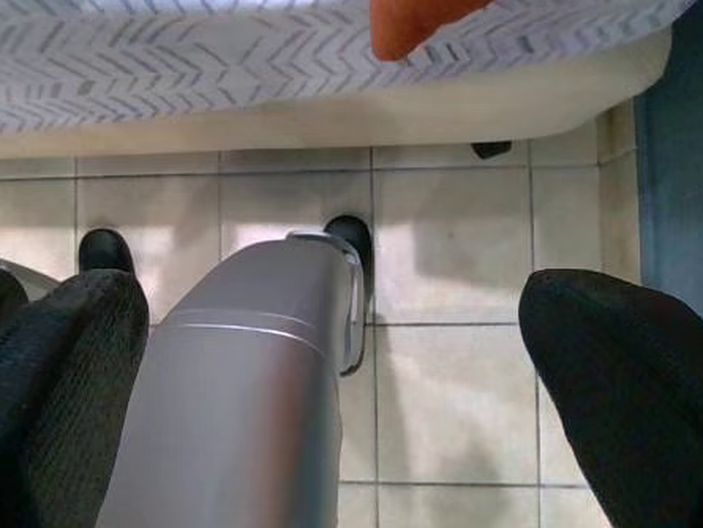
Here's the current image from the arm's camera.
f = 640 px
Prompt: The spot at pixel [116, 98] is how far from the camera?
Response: 45.5 cm

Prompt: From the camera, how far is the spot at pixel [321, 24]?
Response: 35.9 cm

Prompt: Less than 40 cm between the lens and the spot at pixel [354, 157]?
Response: no

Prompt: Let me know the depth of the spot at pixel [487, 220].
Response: 74.0 cm

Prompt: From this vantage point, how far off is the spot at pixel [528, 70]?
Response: 46.2 cm

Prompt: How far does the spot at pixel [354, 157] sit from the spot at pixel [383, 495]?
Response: 38.8 cm

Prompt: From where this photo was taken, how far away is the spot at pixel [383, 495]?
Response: 74.7 cm

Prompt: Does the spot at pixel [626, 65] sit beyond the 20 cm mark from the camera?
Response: yes

